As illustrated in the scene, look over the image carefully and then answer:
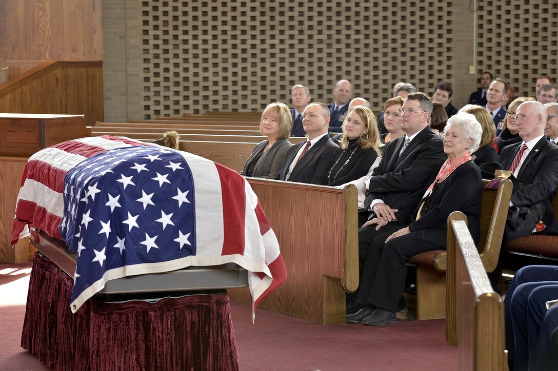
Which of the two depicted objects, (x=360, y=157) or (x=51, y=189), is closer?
(x=51, y=189)

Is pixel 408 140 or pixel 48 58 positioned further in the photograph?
pixel 48 58

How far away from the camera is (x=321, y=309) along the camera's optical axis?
8773 mm

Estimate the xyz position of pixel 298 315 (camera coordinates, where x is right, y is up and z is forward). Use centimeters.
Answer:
(12, -83, 907)

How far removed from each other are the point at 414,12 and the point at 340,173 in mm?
14430

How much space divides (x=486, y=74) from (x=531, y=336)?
1753 centimetres

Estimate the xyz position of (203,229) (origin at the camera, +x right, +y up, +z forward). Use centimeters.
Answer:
(-31, -18, 589)

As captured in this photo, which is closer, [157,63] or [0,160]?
[0,160]

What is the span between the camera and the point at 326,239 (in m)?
8.65

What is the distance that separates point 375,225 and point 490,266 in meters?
1.20

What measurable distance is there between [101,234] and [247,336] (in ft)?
9.27

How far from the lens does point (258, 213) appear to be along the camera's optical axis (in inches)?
248

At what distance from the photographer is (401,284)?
8.73m

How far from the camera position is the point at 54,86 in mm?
19828

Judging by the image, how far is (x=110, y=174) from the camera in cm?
567

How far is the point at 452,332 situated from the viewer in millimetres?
6223

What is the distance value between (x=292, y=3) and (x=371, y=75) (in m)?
1.84

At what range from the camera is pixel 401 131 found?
10555 mm

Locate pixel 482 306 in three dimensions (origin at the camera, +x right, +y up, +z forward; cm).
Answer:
(48, -29, 337)

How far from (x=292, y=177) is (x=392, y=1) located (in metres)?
14.0

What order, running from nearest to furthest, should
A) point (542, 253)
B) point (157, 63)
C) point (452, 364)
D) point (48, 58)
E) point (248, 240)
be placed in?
point (248, 240) → point (452, 364) → point (542, 253) → point (48, 58) → point (157, 63)

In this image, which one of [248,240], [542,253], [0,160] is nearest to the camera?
[248,240]

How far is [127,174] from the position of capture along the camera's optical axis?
574 centimetres
